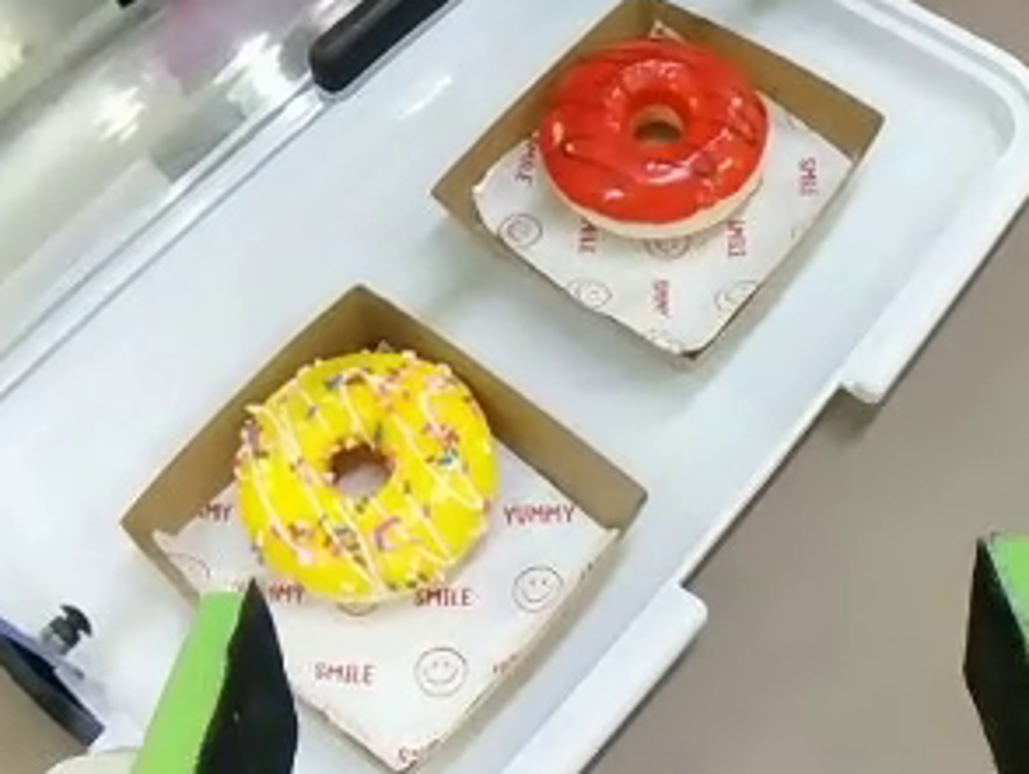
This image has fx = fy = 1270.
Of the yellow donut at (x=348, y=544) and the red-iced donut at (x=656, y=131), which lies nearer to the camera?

The yellow donut

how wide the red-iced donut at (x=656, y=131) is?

8.7cm

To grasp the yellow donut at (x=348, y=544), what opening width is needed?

9.0cm

